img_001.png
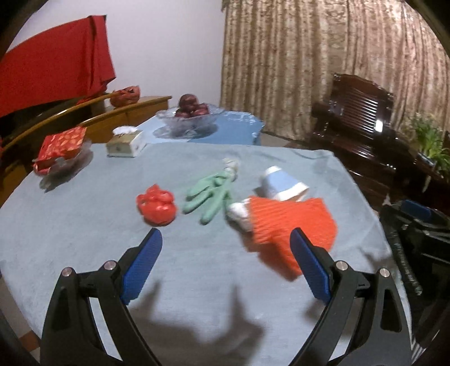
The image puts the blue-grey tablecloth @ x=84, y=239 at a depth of 8.8 inches.
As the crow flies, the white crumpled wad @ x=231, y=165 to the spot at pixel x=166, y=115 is 14.8 inches.
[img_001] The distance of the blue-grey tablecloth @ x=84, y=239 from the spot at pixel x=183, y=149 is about 14.3 inches.
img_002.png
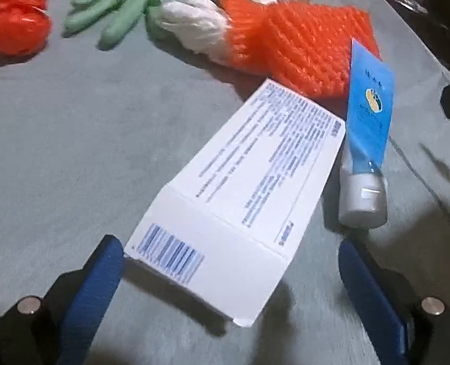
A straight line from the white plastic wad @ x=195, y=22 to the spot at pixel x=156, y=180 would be 4.7 inches long.
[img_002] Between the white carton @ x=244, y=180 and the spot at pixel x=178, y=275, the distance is 1.9 inches.
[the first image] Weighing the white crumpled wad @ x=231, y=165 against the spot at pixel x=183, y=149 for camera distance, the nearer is the white crumpled wad @ x=231, y=165.
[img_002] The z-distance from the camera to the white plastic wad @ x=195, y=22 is 8.4 inches.
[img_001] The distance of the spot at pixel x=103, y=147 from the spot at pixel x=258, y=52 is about 86.2 inches.
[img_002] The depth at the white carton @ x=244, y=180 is 5.4 inches.
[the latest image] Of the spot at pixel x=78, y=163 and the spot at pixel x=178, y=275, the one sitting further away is the spot at pixel x=78, y=163.
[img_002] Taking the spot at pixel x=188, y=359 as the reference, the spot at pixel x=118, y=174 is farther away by 1.9 inches.
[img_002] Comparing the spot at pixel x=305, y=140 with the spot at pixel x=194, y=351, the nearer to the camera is the spot at pixel x=194, y=351.
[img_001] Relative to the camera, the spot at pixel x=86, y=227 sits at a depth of 9.7 inches.
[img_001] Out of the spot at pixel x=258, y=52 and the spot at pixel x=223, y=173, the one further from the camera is the spot at pixel x=258, y=52.
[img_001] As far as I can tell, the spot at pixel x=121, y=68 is 43.2 inches from the camera.
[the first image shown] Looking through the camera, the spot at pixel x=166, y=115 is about 22.7 inches away.
